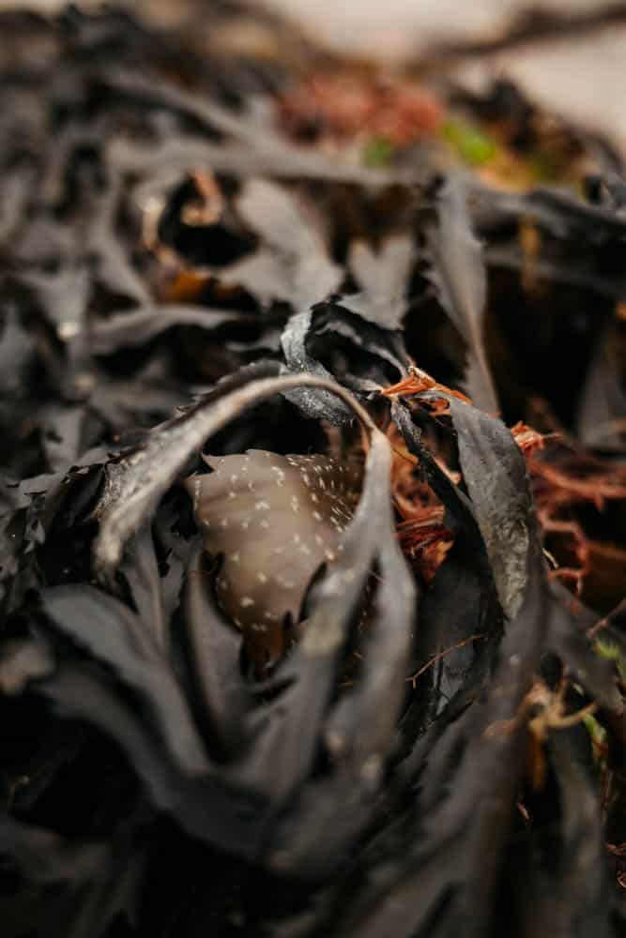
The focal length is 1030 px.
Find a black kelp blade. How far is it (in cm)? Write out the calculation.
Pixel: (463, 286)
Endpoints: (446, 181), (487, 412)
Size in the image = √((487 − 446)² + (412 − 181)²) = 235 px
True size ≈ 5.0 cm
Depth = focal length × true size ÷ size in the image = 1030 × 5.0 ÷ 235 = 21.9 cm
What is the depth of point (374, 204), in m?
0.28
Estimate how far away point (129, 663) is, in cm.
14.2
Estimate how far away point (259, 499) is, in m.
0.16
